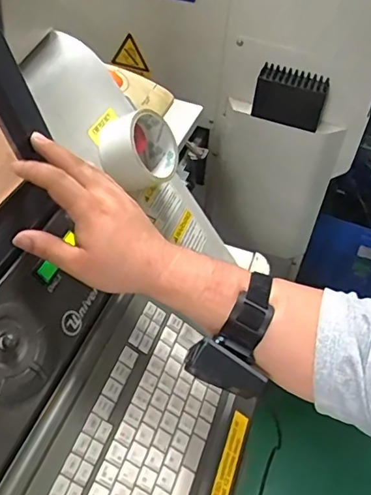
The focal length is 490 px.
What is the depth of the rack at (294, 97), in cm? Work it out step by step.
Opposite edges: (255, 88), (325, 105)
Real size ≈ 13.4 cm
Size in pixels = √((325 − 255)² + (105 − 88)²) = 72 px
Depth = focal length × real size ÷ size in pixels = 490 × 13.4 ÷ 72 = 91.2 cm
